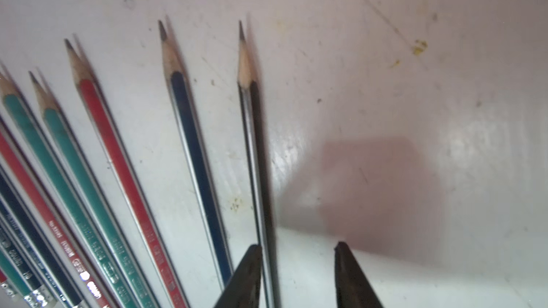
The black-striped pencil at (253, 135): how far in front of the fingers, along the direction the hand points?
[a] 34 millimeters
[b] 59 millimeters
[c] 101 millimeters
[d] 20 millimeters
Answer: d
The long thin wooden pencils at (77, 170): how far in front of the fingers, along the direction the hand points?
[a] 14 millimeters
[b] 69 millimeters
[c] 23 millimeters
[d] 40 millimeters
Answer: d
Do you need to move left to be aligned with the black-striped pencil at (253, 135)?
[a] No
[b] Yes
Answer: b
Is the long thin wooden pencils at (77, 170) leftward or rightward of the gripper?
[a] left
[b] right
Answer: a
